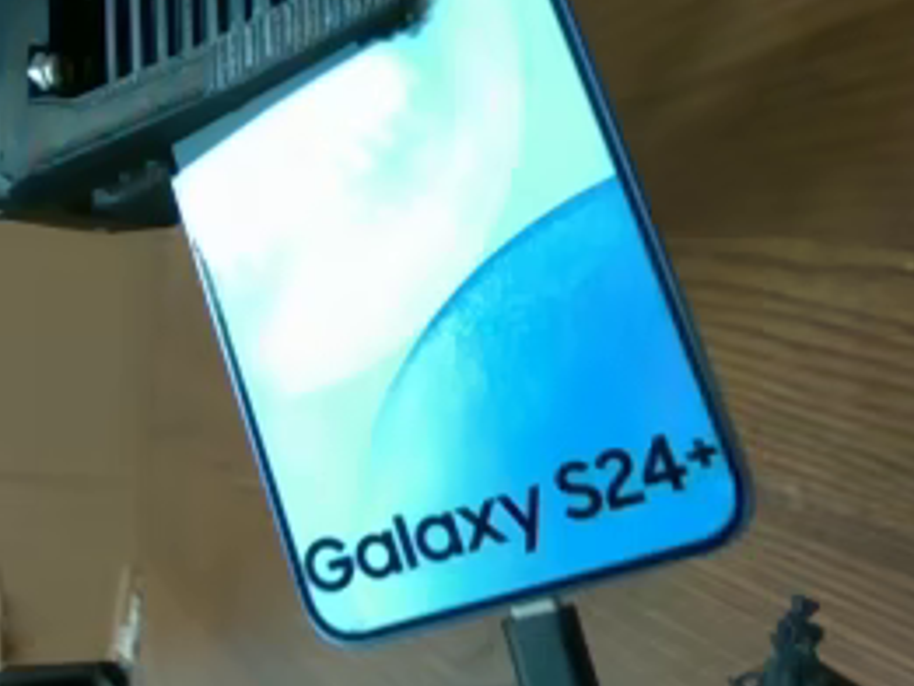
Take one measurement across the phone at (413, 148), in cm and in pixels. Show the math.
True size ≈ 7.3 cm
Opposite edges: (185, 222), (601, 88)
Size in pixels = √((601 − 185)² + (222 − 88)²) = 437 px
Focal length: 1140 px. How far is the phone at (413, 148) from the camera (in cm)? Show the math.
Distance = focal length × true size / size in pixels = 1140 × 7.3 / 437 = 19.0 cm
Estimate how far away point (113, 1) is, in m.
0.197
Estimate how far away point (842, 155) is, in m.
0.315
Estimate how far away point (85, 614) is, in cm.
88.9
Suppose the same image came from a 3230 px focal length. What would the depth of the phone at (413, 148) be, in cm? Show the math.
Distance = focal length × true size / size in pixels = 3230 × 7.3 / 437 = 54.0 cm
